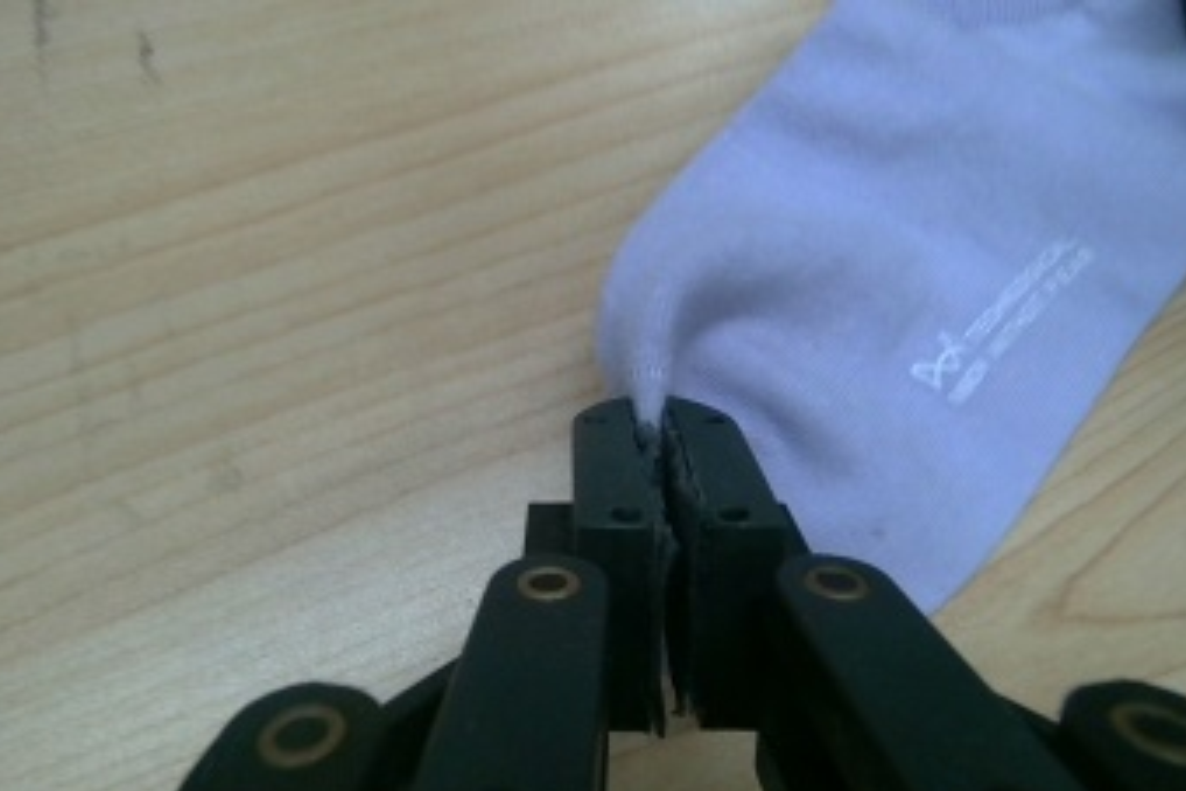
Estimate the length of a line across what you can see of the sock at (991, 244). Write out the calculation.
Physical size ≈ 8.1 cm
Edge pixels: (778, 77), (1126, 349)
Size in pixels = √((1126 − 778)² + (349 − 77)²) = 442 px
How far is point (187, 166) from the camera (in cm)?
15.1
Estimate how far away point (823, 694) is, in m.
0.060
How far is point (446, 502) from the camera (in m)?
0.125
